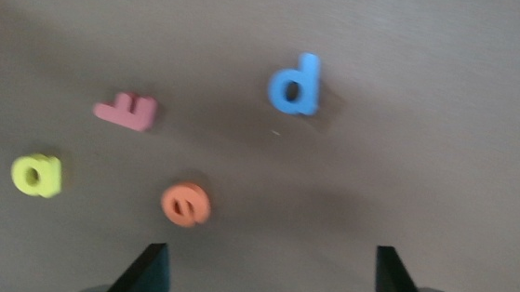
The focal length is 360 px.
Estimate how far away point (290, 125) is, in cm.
20.8
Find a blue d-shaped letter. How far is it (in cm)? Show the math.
Position in the image: (304, 76)
Edges: (270, 82), (318, 84)
Size in pixels = √((318 − 270)² + (84 − 82)²) = 48 px
Real size ≈ 2.6 cm
Depth = focal length × real size / size in pixels = 360 × 2.6 / 48 = 19.5 cm
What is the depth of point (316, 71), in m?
0.195
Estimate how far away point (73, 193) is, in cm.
22.6
